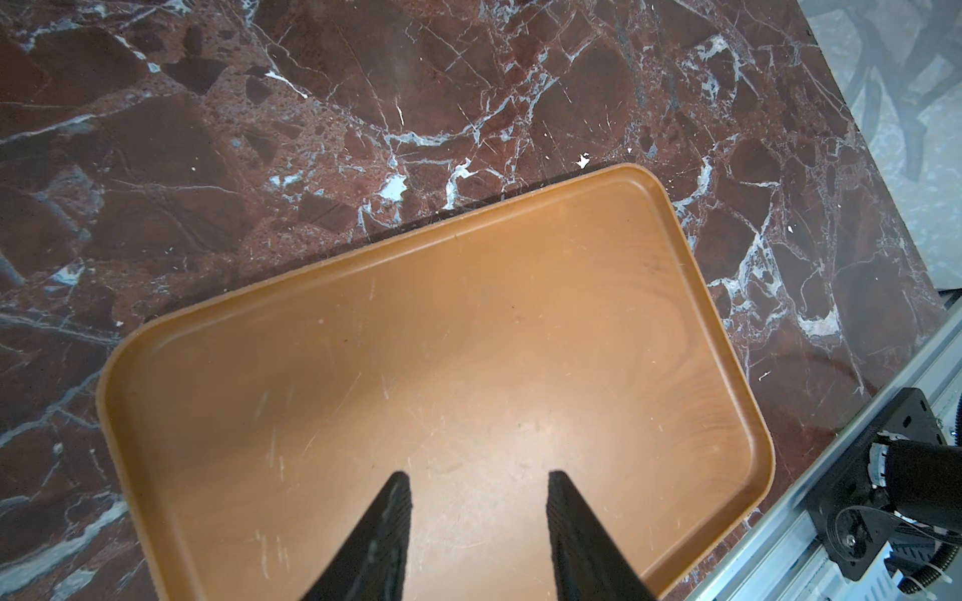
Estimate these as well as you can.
fingers to the orange-brown plastic tray at column 469, row 322 forward along the approach axis (m):
0.13
